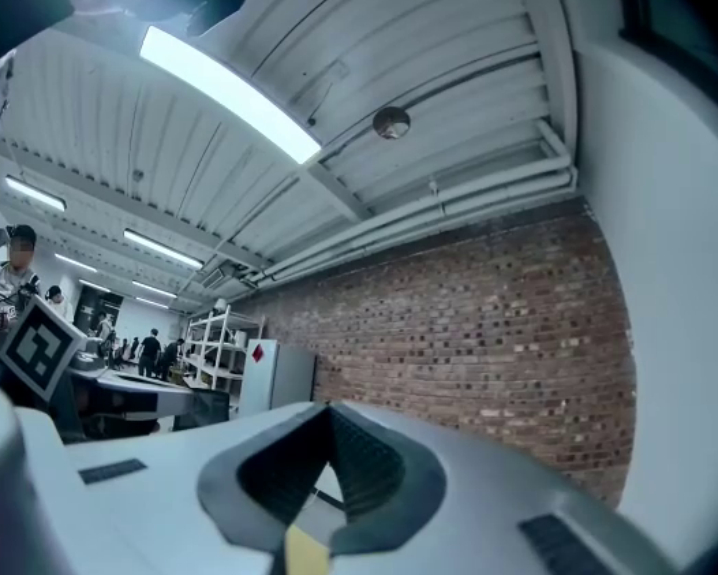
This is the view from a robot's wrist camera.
Out of the surface at column 487, row 231 and the surface at column 265, row 329, closest to the camera is the surface at column 487, row 231.
Out of the surface at column 507, row 206 and the surface at column 441, row 118, closest to the camera is the surface at column 441, row 118.
Out of the surface at column 257, row 156 and the surface at column 463, row 179, closest to the camera is the surface at column 257, row 156.
The z-distance from the camera to the surface at column 483, row 150 is four feet.
